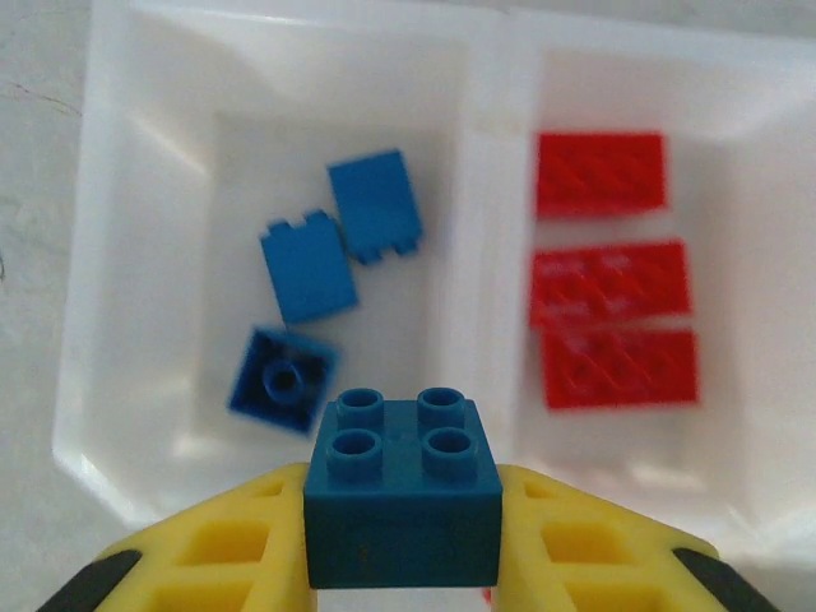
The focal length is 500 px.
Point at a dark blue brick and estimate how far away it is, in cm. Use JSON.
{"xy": [402, 485], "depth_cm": 7.8}
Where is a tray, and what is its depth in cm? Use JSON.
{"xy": [491, 153], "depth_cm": 14.7}
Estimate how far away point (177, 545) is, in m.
0.064
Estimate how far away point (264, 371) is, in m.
0.181
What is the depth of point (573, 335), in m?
0.202
